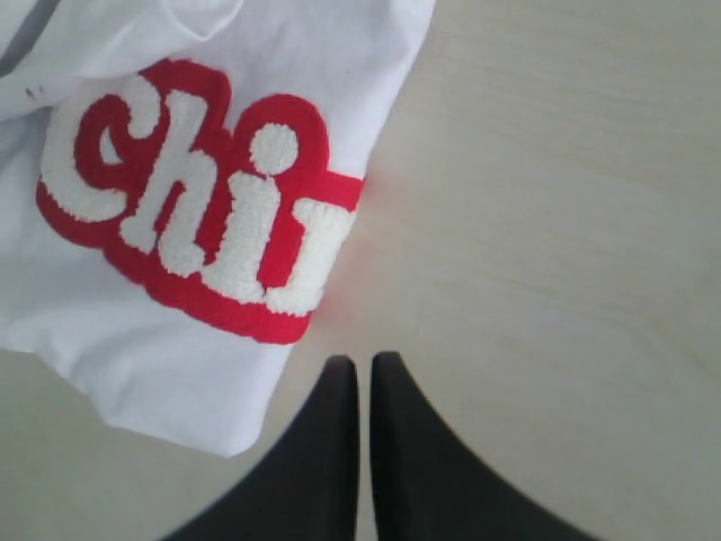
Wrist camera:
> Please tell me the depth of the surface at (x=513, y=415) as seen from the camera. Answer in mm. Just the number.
192
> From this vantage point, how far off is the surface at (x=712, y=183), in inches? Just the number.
6.4
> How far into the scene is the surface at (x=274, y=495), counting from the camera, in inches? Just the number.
2.7
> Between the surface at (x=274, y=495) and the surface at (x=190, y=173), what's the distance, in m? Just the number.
0.178
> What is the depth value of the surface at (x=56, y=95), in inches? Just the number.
10.3
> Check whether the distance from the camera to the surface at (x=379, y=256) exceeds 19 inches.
No.
